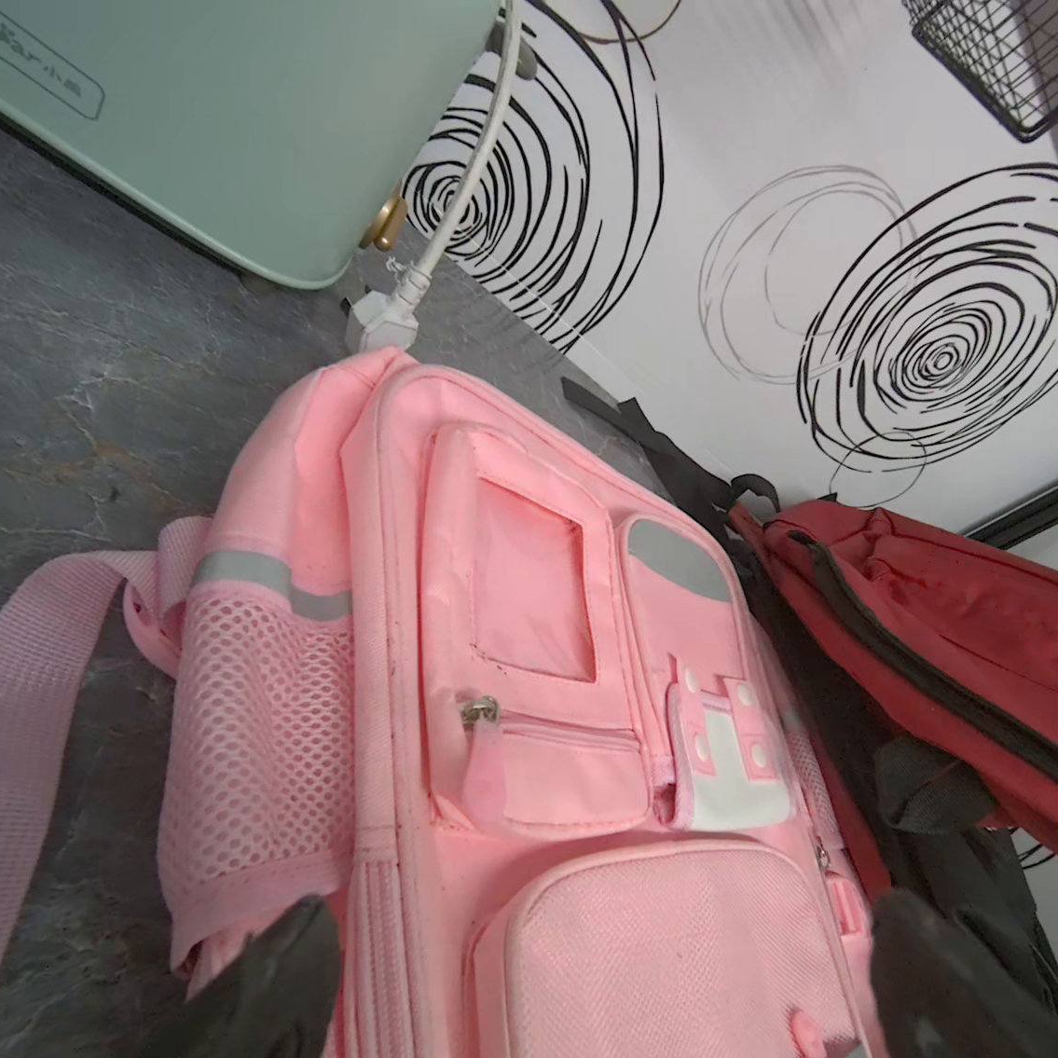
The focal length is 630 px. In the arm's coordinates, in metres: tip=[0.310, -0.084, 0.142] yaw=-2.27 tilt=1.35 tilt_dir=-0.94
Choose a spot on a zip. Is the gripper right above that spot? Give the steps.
Zip: pixel (1026, 743)
Going straight down, the gripper lands at: (215, 1044)
Gap right in the picture ≈ 0.328 m
Gap up in the picture ≈ 0.153 m
Picture right, in the arm's axes = (cos(yaw), sin(yaw)) = (cos(-2.27), sin(-2.27)) = (-0.644, -0.765)
Picture up, in the arm's axes = (-sin(yaw), cos(yaw)) = (0.765, -0.644)
Move = gap right × picture right + gap up × picture up = 0.328 × (-0.644, -0.765) + 0.153 × (0.765, -0.644) = (-0.094, -0.349) m
Target = tip + move = (0.310, -0.084) + (-0.094, -0.349) = (0.216, -0.433) m
Length of the move = √((-0.094)² + (-0.349)²) = 0.361 m
Lined up (within 0.02 m)? 0.361 ≥ 0.02, so no
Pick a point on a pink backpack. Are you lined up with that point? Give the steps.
Pink backpack: pixel (491, 735)
Going straight down, the gripper lands at: (215, 1044)
Gap right in the picture ≈ 0.027 m
Gap up in the picture ≈ 0.070 m
Picture right, in the arm's axes = (cos(yaw), sin(yaw)) = (cos(-2.27), sin(-2.27)) = (-0.644, -0.765)
Picture up, in the arm's axes = (-sin(yaw), cos(yaw)) = (0.765, -0.644)
Move = gap right × picture right + gap up × picture up = 0.027 × (-0.644, -0.765) + 0.070 × (0.765, -0.644) = (0.036, -0.066) m
Target = tip + move = (0.310, -0.084) + (0.036, -0.066) = (0.346, -0.150) m
Length of the move = √(0.036² + (-0.066)²) = 0.075 m
Lined up (within 0.02 m)? 0.075 ≥ 0.02, so no
